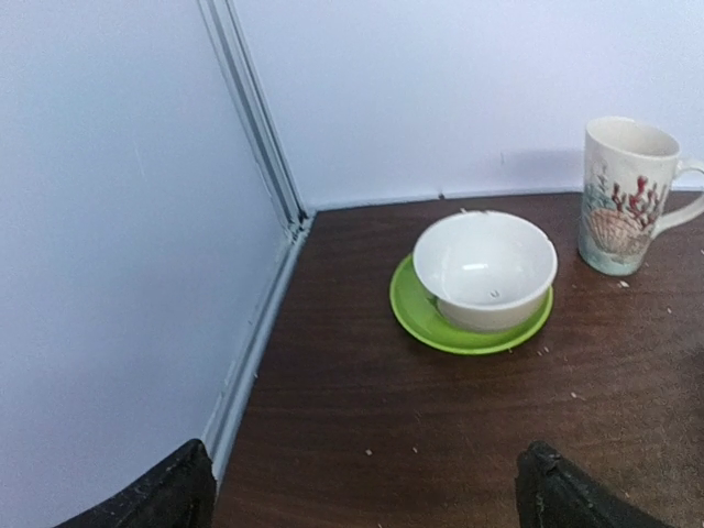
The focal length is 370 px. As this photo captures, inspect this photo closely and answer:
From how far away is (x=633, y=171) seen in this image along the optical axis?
0.774 ft

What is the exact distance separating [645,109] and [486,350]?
0.41 m

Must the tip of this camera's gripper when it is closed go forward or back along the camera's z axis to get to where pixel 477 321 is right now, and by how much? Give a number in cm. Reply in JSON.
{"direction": "forward", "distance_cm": 16.9}

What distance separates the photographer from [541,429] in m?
0.23

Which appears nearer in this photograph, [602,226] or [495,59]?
[602,226]

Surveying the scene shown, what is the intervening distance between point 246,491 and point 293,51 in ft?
1.57

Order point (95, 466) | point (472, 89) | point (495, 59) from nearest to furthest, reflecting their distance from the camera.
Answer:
point (95, 466) → point (495, 59) → point (472, 89)

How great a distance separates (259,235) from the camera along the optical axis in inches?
18.97

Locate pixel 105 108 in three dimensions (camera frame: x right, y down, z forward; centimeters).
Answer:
(-20.5, -13.3, 22.7)

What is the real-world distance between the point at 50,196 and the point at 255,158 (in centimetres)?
32.0

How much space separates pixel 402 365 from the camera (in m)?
0.30

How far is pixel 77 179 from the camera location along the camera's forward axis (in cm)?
20.7

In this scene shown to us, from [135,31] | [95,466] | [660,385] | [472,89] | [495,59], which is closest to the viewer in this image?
[95,466]

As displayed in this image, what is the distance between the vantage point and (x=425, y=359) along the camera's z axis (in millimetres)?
305

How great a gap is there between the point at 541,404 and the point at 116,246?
1.152 feet

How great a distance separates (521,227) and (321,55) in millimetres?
317

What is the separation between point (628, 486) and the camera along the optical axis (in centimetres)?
18.1

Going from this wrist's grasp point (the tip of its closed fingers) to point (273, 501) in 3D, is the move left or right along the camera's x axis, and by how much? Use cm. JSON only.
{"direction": "left", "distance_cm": 6.7}

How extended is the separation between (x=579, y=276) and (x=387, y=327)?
20.1cm

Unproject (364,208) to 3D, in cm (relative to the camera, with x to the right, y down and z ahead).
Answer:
(0.4, -9.0, 49.8)

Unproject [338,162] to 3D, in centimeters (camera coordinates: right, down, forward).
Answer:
(-3.3, -15.9, 50.6)

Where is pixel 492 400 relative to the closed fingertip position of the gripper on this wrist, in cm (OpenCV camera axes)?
(9.9, 4.4, 16.9)

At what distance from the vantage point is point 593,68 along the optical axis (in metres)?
0.35

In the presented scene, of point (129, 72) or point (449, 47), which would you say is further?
point (449, 47)

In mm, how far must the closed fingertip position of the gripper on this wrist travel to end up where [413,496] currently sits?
166

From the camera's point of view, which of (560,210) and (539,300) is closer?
(539,300)

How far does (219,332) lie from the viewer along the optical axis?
37.5 centimetres
